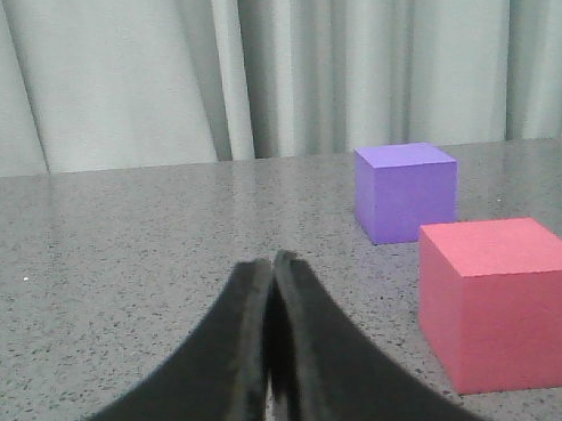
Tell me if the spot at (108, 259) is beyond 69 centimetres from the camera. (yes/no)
no
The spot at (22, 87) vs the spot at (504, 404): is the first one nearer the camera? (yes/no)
no
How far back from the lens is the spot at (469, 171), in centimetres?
The distance from the camera to the spot at (469, 171) comes out to 57.8 centimetres.
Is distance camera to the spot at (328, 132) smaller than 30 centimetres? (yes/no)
no
